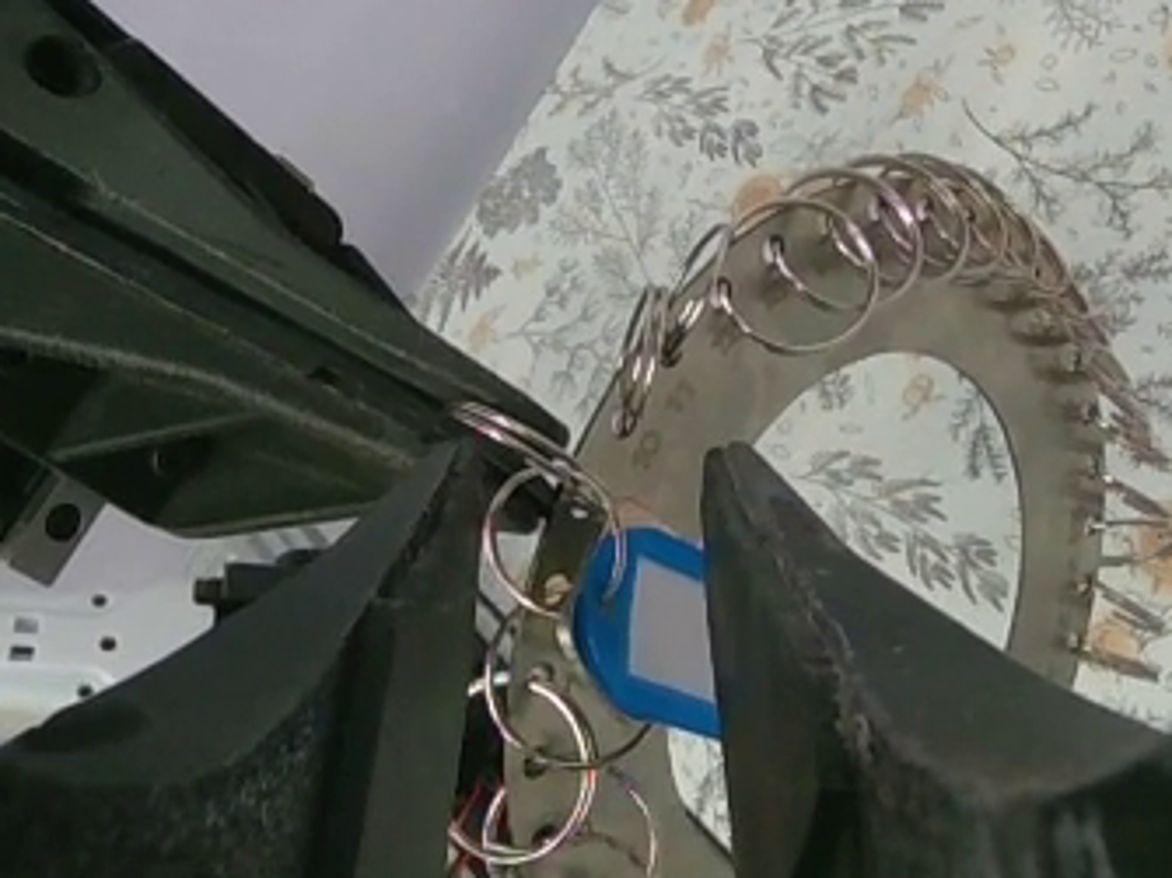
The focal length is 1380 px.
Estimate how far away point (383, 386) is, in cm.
16.8
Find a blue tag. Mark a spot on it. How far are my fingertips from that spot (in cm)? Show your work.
Where the fingertips would meet: at (593, 474), depth ≈ 14.9 cm
Blue tag: at (638, 617), depth ≈ 17.0 cm
Ahead = object depth − fingertip depth = 17.0 − 14.9 = 2.1 cm
Right of the fingertips ≈ 0.5 cm
Down from the fingertips ≈ 2.1 cm
Distance = √(ahead² + right² + down²) = √(2.1² + 0.5² + 2.1²) = 3.0 cm
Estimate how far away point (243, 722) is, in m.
0.07
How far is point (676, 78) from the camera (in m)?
0.71
